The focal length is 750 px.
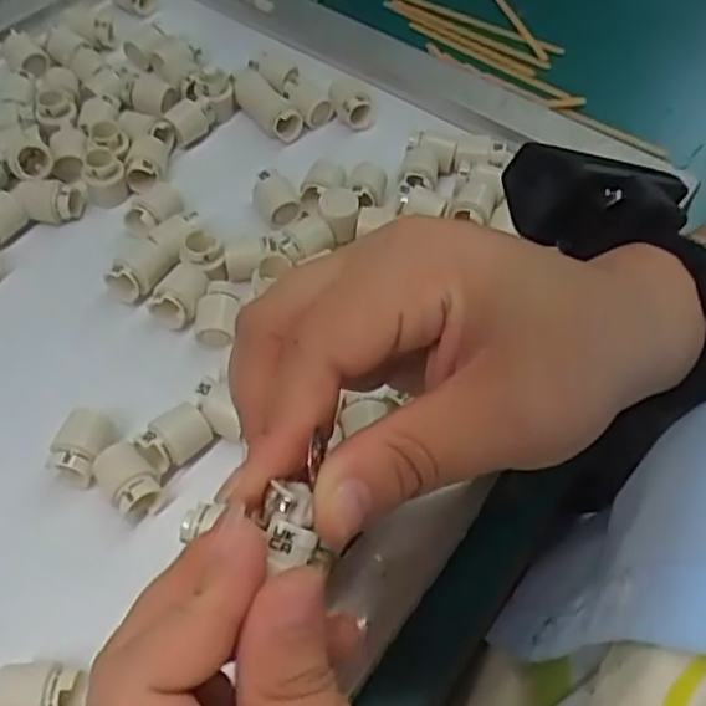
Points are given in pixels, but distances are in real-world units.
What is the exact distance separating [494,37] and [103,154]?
10.91 inches

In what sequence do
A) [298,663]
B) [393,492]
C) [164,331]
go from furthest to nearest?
[164,331], [393,492], [298,663]

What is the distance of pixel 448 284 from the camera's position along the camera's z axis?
0.582ft

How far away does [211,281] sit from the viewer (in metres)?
0.349

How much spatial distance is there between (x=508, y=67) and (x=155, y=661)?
45.5 cm

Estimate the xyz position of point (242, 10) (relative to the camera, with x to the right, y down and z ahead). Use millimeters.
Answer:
(-71, -220, 484)

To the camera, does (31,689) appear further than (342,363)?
Yes

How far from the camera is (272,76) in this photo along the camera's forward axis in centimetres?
44.3

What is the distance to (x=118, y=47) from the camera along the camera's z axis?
0.464 meters

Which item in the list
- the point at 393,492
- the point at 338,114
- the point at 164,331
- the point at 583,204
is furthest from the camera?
the point at 338,114

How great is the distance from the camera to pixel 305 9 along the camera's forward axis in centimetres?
47.8

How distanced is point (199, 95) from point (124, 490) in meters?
0.238

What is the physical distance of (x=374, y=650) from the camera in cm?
26.1

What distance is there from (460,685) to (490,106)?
0.990 feet

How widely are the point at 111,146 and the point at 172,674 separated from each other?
1.031 feet

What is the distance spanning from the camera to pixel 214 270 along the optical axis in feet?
1.188

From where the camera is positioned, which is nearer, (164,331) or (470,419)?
(470,419)

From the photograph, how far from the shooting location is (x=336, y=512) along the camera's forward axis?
0.552ft

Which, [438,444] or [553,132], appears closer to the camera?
[438,444]

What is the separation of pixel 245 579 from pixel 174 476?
0.531 ft

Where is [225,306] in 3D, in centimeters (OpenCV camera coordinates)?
(-5.7, -2.1, 34.0)

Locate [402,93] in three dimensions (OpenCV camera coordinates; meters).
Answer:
(0.029, -0.155, 0.450)

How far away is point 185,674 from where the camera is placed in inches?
5.68
